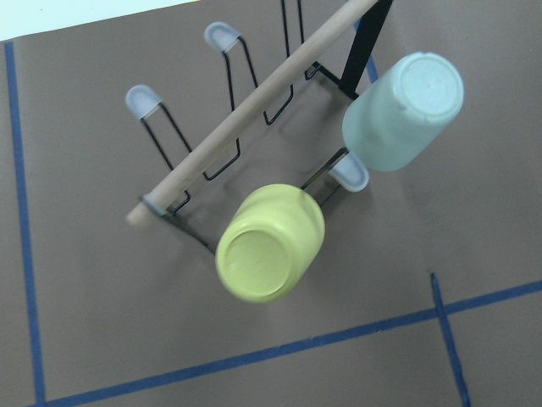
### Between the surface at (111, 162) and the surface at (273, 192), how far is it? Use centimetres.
~22.1 centimetres

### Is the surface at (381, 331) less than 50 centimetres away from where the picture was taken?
yes

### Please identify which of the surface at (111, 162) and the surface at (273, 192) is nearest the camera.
the surface at (273, 192)

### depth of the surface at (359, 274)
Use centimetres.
~40.6 centimetres

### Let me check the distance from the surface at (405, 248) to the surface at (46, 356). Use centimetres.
~37.7 centimetres

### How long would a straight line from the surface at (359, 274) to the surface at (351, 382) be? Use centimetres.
~10.5 centimetres

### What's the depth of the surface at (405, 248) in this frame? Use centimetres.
~41.1 centimetres

